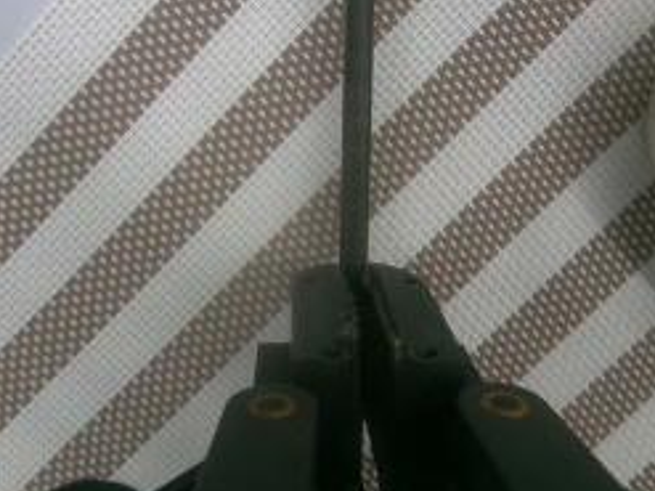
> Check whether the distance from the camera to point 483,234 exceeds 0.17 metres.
No.
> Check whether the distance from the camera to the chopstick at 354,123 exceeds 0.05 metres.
Yes.
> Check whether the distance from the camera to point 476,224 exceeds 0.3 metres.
No.
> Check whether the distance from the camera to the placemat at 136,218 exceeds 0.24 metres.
No.
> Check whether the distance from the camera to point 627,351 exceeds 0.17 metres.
No.
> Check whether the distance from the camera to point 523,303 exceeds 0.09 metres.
Yes.
